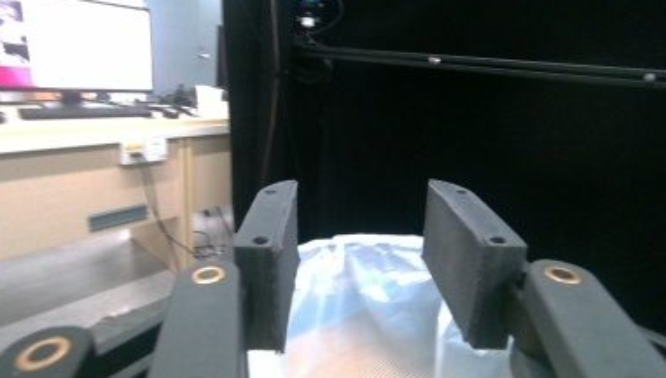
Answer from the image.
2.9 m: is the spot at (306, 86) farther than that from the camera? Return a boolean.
False
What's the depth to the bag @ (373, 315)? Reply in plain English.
Roughly 0.32 m.
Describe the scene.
Two dark grey gripper fingers reach toward a translucent, pale plastic bag or liner in front of a black backdrop. On the left, a light-coloured desk holds a monitor and a keyboard, with cables hanging below it.
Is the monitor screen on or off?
The monitor screen is on.
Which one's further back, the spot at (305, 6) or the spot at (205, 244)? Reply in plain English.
the spot at (205, 244)
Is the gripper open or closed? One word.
Open
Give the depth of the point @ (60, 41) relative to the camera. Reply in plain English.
Looks like 1.41 m.
